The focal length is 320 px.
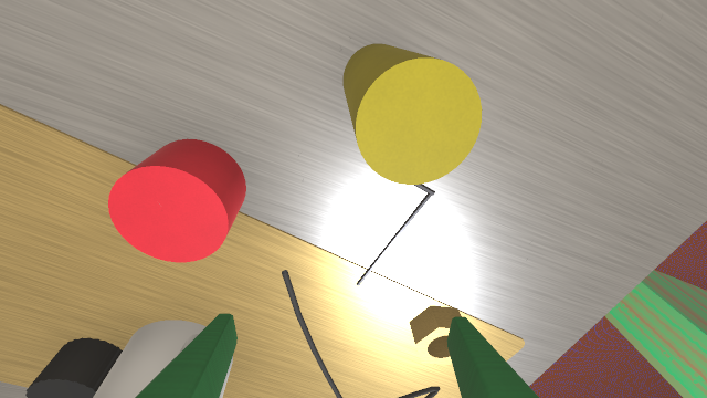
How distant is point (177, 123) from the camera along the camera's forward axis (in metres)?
0.17

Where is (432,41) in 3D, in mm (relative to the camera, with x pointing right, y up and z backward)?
(39, 77, -157)

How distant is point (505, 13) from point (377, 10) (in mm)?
62

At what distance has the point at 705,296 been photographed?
4.656 feet

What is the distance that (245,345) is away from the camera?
24.7cm

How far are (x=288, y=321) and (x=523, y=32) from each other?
0.761 feet

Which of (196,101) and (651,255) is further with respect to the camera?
(651,255)

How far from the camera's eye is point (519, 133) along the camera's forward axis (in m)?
0.18

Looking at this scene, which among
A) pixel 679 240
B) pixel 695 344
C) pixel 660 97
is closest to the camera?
pixel 660 97

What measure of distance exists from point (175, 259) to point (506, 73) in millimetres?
194

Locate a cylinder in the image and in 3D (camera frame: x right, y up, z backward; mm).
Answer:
(410, 113), at (15, 23, -85)

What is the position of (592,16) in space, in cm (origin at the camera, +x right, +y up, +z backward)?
(11.7, 9.0, -15.6)

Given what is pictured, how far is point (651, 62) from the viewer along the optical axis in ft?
0.55

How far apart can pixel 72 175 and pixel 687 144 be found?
14.04 inches

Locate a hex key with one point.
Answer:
[399, 231]

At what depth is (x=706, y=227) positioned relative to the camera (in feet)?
4.48

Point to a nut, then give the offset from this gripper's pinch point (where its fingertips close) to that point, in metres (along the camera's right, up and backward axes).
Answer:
[432, 328], offset (0.060, -0.040, -0.098)

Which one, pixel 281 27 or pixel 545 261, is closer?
pixel 281 27

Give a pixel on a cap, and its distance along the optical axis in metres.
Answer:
[75,369], 0.212 metres

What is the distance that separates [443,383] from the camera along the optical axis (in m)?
0.29

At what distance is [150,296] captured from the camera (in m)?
0.22
